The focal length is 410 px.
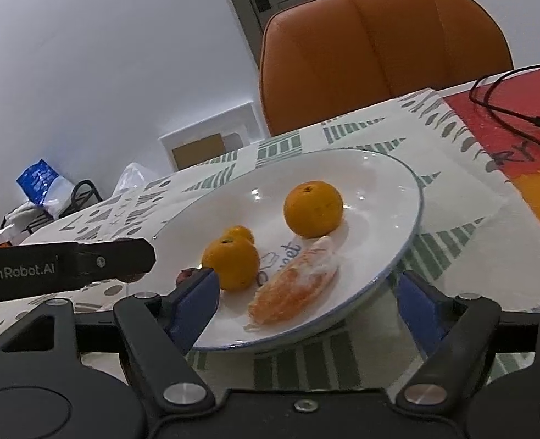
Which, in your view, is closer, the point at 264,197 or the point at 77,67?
the point at 264,197

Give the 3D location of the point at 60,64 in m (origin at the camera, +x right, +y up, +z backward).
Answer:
(-1.022, 0.710, -1.680)

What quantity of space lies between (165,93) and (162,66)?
12.1cm

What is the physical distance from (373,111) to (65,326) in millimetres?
473

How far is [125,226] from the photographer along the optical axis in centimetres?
46.9

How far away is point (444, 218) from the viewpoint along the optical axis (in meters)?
0.255

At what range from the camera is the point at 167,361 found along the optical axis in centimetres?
6.9

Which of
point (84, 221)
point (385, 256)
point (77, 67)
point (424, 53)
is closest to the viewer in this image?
point (385, 256)

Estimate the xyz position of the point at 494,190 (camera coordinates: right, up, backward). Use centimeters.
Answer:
(14.4, 1.6, -23.6)

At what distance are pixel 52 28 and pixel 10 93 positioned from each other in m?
0.436

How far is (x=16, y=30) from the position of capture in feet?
5.234

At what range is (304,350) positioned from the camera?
219 mm

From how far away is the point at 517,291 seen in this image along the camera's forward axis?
0.588 ft

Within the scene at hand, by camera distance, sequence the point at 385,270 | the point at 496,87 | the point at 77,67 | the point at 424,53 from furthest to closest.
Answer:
1. the point at 77,67
2. the point at 424,53
3. the point at 496,87
4. the point at 385,270

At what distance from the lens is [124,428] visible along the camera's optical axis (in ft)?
0.165

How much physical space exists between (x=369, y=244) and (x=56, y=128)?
2.016 metres

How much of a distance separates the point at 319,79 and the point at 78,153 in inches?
63.21

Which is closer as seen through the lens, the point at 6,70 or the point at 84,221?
the point at 84,221

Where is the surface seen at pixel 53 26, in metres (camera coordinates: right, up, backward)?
(-1.050, 0.873, -1.586)

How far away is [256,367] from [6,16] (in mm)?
2167

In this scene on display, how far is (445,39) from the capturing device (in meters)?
0.667

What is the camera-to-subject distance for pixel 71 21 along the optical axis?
5.177ft
